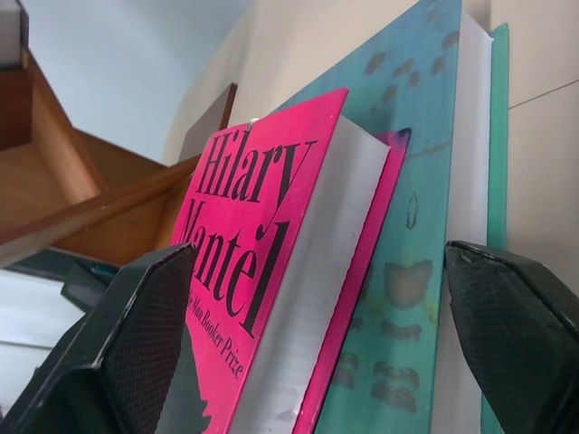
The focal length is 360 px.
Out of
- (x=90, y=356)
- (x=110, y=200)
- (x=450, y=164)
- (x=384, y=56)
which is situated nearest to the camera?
(x=90, y=356)

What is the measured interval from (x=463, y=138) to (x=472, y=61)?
3.1cm

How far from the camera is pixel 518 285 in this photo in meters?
0.068

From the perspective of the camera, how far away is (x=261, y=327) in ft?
0.339

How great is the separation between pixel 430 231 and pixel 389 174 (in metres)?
0.029

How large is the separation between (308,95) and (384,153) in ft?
0.322

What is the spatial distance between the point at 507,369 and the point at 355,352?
47 mm

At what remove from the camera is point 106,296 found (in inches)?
2.67

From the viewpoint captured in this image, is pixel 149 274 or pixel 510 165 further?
pixel 510 165

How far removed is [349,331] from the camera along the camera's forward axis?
0.112m

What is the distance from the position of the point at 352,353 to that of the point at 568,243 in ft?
0.222

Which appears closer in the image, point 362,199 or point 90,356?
point 90,356

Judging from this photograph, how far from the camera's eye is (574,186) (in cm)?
9.8

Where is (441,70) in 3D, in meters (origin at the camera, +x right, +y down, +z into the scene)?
(0.051, -0.047, 0.114)

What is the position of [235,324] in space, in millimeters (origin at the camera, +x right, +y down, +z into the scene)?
(-16, 36, 118)

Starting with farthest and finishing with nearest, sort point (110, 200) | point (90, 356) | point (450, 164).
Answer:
1. point (110, 200)
2. point (450, 164)
3. point (90, 356)

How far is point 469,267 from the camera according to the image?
0.276ft

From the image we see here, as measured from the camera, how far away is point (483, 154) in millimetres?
115

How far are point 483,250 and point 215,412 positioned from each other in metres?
0.090

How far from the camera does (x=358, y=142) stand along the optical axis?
115mm

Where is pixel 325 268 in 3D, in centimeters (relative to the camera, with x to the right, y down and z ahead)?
(1.3, 1.6, 11.3)

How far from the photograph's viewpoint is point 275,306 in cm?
10.4

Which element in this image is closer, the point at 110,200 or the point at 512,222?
the point at 512,222
